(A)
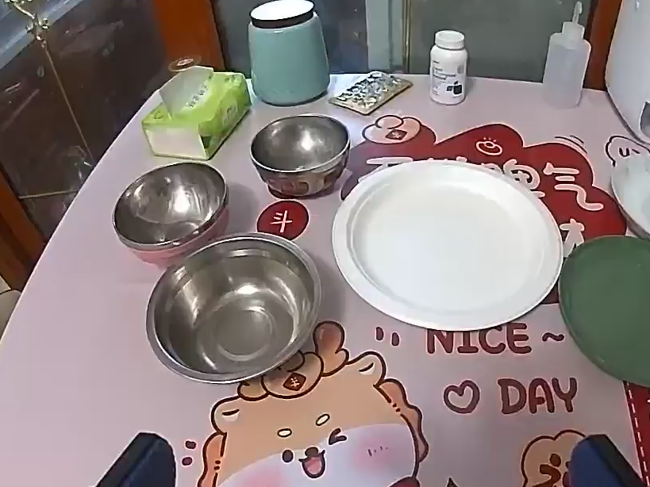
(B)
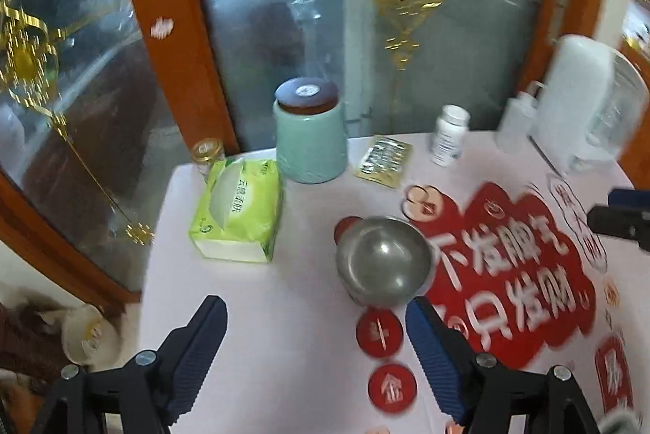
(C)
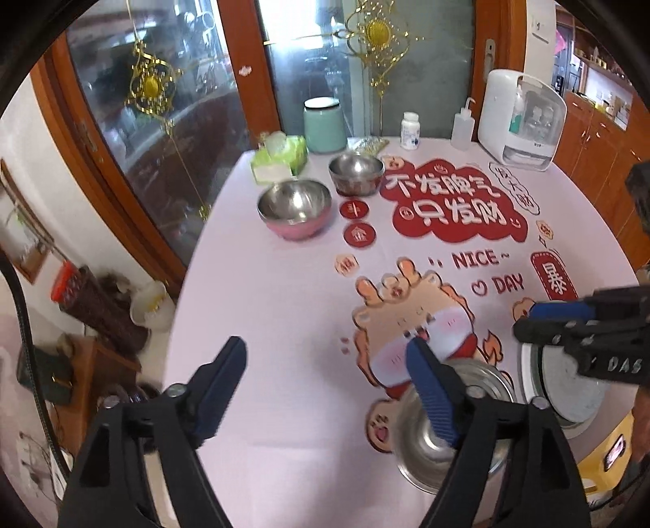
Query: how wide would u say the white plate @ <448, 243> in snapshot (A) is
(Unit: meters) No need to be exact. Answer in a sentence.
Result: That'd be about 0.23 m.
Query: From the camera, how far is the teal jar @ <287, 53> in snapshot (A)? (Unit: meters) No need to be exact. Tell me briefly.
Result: Estimated at 0.59 m.
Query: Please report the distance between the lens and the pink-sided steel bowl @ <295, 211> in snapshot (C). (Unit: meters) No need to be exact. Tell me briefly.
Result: About 0.43 m from the camera.
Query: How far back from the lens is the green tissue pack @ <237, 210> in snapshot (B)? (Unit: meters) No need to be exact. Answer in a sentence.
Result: It's about 0.36 m away.
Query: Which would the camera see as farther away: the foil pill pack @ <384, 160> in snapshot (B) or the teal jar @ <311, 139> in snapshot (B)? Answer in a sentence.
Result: The foil pill pack is the farther one.
